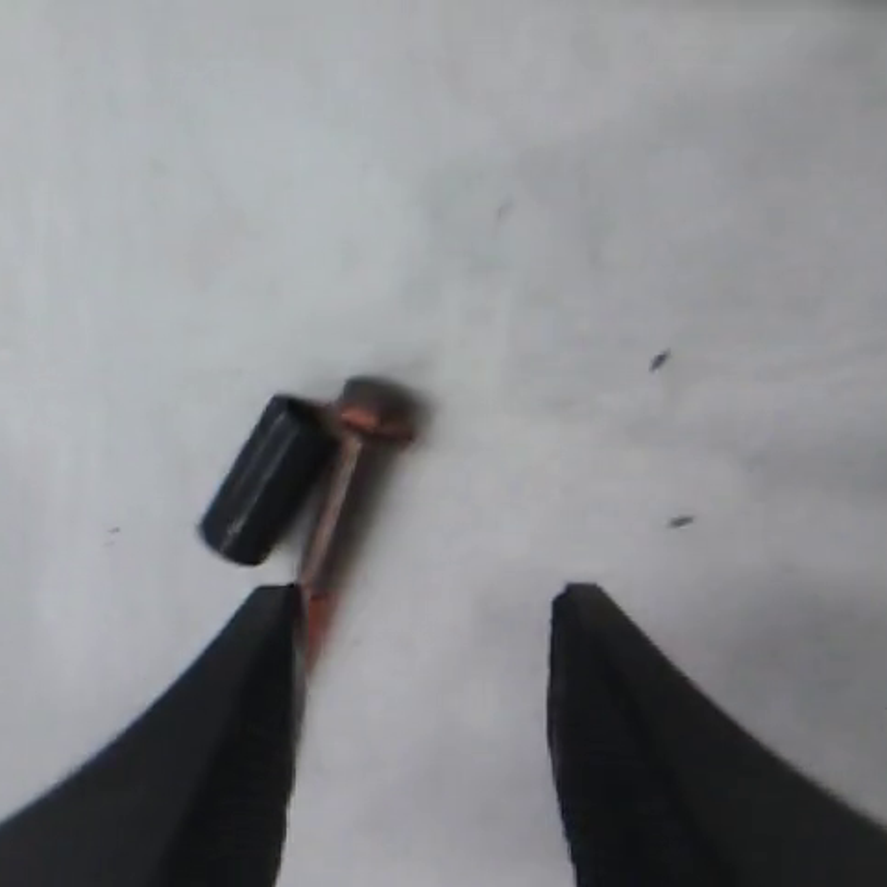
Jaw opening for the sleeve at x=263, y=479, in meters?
0.018 meters
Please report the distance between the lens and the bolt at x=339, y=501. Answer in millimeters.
200 millimeters
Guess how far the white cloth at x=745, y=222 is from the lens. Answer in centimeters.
17.5 centimeters
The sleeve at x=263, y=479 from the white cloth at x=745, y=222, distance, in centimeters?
11.2 centimeters
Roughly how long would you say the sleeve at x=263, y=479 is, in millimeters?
40 millimeters
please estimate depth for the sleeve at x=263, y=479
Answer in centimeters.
19.8 centimeters
